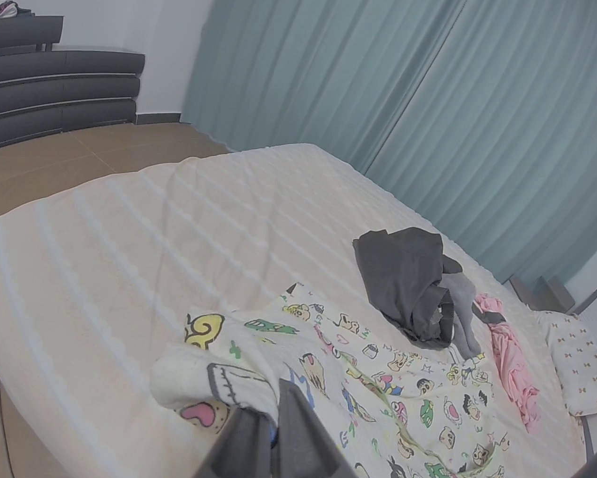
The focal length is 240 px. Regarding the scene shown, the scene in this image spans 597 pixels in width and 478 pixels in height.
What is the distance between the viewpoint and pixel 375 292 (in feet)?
1.64

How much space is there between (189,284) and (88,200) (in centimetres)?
26.0

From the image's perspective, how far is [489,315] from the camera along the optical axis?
27.43 inches

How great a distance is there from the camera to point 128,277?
0.942 ft

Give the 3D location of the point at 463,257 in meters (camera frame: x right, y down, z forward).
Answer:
(0.854, 0.083, 1.146)

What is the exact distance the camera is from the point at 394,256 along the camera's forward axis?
1.751 feet

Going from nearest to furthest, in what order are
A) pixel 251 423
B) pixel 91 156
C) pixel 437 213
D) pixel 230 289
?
pixel 251 423 → pixel 230 289 → pixel 91 156 → pixel 437 213

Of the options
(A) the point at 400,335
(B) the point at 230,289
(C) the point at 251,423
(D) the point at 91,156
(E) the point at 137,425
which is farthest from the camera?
(D) the point at 91,156

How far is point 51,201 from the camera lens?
0.30 metres

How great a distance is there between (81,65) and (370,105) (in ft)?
6.04

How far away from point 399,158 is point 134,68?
1.94 meters

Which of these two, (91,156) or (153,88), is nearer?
(91,156)

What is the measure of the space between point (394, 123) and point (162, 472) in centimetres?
173.1

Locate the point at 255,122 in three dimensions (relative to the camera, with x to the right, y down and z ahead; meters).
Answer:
(-0.321, -0.907, 1.799)

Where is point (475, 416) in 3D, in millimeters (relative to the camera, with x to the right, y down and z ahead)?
(361, 338, 355)

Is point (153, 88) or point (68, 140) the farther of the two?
point (153, 88)

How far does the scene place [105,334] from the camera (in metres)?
0.22

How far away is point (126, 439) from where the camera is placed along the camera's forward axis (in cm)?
15.2

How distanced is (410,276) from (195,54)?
2299 millimetres

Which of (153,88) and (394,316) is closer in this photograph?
(394,316)

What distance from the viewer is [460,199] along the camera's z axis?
55.74 inches

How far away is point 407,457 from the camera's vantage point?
22.4cm

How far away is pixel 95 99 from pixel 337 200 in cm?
178.3
